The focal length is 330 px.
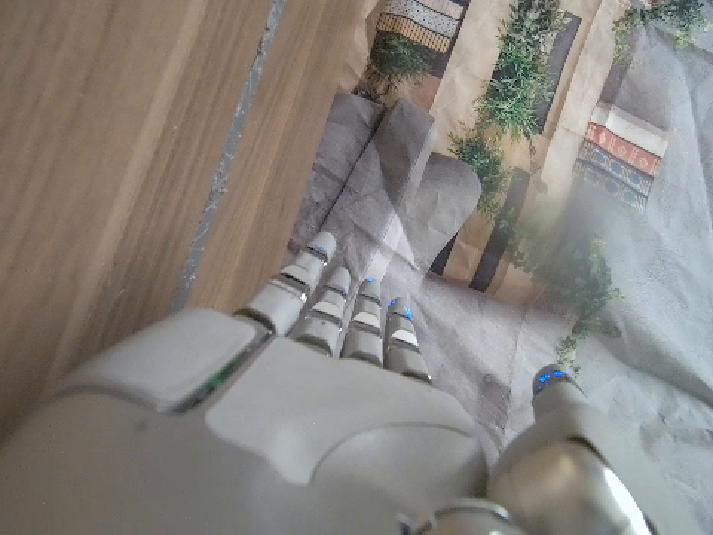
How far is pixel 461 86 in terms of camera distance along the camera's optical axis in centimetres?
51.3

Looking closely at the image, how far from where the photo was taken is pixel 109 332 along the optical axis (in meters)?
0.184

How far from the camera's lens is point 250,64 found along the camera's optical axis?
0.248 m

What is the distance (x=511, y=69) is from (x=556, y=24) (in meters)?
0.115

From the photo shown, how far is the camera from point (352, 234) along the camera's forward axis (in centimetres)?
51.5

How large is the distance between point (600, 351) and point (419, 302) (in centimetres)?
31.9

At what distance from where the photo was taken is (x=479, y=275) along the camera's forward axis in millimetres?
514

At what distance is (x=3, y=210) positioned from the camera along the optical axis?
0.395ft

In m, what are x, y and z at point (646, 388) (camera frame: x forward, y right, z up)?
(0.502, 0.489, -0.188)

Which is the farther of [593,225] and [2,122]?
[593,225]

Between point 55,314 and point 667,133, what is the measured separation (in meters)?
0.777

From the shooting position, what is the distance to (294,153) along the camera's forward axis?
16.11 inches

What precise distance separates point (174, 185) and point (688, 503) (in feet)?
2.566

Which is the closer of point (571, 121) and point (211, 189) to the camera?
point (211, 189)

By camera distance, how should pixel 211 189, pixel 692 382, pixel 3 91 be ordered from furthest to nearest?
pixel 692 382
pixel 211 189
pixel 3 91

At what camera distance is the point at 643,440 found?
0.488m

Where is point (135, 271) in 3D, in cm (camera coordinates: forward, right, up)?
(19.1, -11.5, -0.2)

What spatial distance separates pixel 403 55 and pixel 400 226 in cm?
24.4

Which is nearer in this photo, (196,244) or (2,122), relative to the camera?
(2,122)

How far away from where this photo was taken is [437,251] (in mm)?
521

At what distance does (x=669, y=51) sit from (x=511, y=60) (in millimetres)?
282

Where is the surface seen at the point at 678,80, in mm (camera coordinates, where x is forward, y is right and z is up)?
(520, 550, 295)

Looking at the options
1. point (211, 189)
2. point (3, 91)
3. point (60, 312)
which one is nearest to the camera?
point (3, 91)
